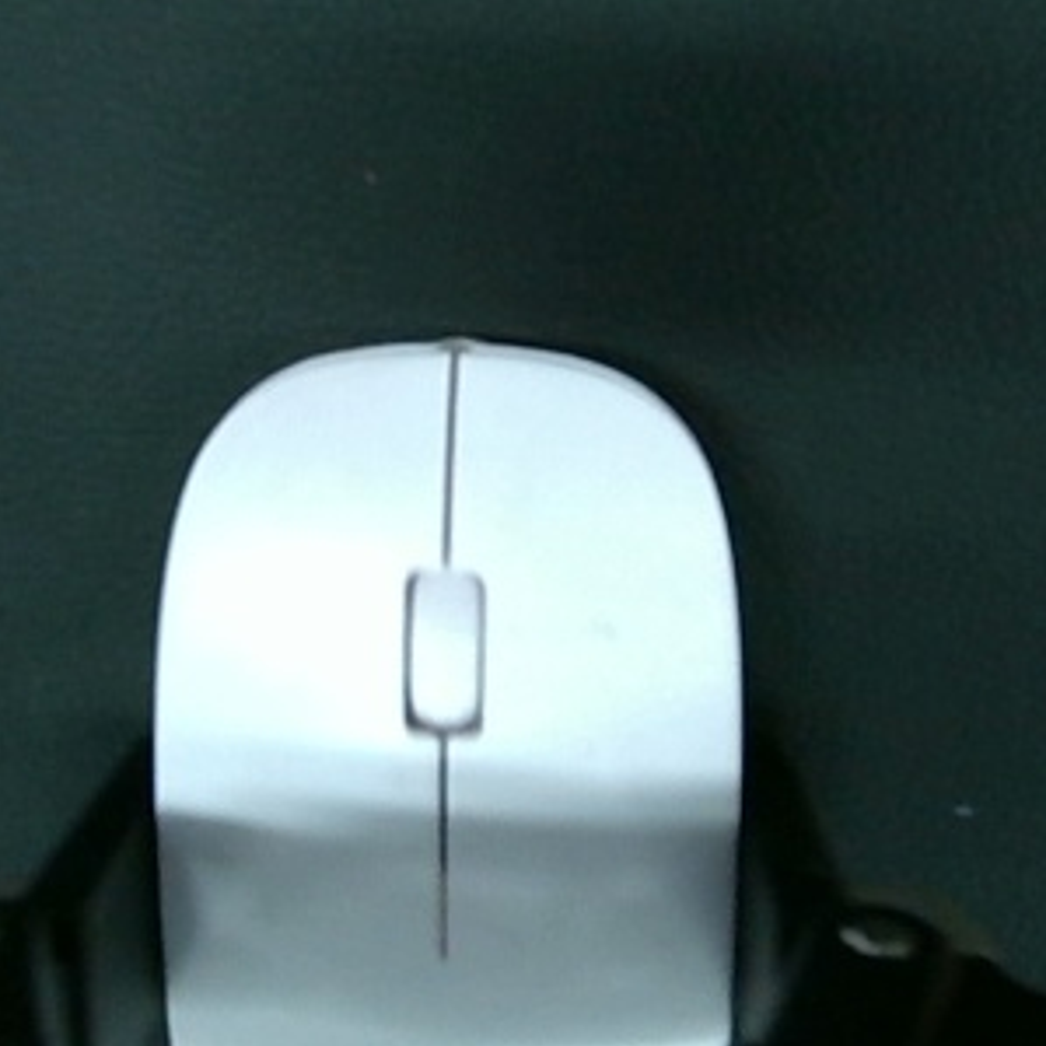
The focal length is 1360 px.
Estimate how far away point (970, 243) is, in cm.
13.7
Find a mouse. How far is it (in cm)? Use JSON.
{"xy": [449, 683], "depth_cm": 12.3}
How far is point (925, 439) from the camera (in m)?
0.142
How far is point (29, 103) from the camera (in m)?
0.140
